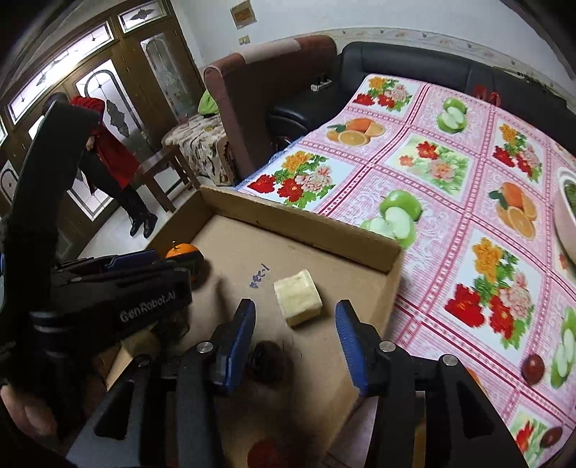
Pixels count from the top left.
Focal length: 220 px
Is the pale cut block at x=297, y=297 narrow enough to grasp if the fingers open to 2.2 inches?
Yes
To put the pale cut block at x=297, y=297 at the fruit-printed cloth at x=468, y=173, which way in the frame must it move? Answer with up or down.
Up
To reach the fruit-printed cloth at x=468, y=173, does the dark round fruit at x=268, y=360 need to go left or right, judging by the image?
Right
